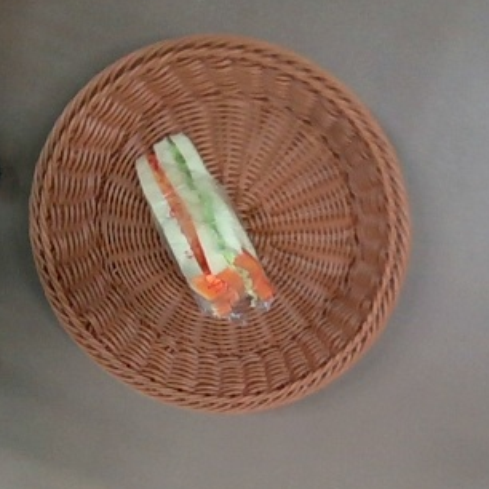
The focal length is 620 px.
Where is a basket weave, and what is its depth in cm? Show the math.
Location: (302, 159)
Edges: (31, 223), (408, 223)
Apparent span = 408 - 31 = 377 px
True span ≈ 29.2 cm
Depth = focal length × true span / apparent span = 620 × 29.2 / 377 = 48.0 cm
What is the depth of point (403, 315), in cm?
55.4
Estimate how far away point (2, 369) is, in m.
0.570
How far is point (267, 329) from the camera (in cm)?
54.1
